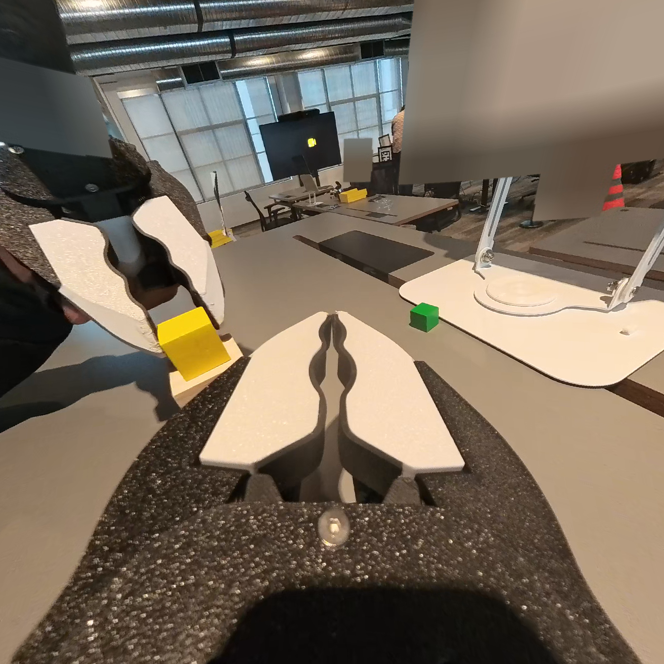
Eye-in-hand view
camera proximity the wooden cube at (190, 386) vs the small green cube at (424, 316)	The wooden cube
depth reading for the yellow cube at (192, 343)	14 cm
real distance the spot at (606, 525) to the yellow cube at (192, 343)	22 cm
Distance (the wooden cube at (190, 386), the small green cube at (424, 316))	21 cm
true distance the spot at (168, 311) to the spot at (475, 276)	47 cm
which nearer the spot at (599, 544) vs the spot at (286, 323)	The spot at (599, 544)
